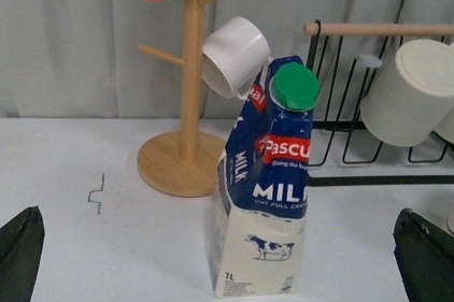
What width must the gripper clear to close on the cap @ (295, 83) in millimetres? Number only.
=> 30
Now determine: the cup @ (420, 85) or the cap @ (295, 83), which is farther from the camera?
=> cup
